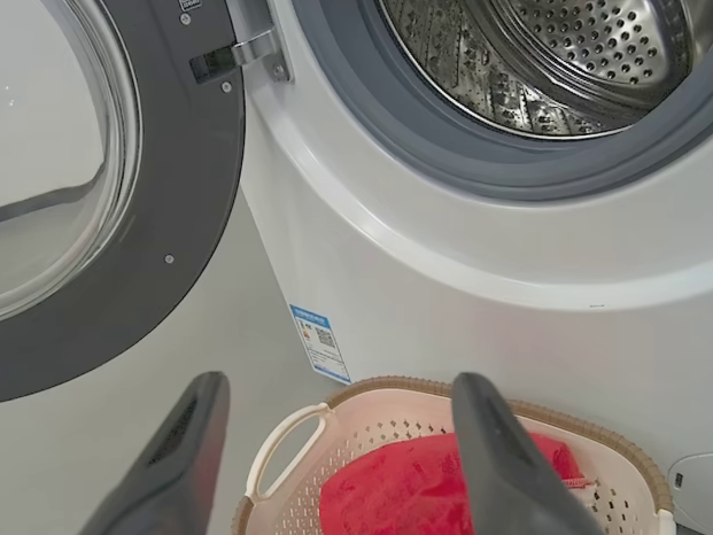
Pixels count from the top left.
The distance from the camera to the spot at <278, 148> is 49.1 cm.
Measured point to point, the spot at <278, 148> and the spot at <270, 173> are 3.7 cm apart.
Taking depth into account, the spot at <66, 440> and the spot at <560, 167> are 69.8 cm apart.
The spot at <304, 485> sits 45.7 cm from the camera.
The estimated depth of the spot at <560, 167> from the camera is 35.5 cm.
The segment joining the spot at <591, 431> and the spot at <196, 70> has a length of 38.9 cm.
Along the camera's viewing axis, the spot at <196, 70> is 42.3 cm out.
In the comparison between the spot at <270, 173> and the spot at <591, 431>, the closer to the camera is the spot at <591, 431>.
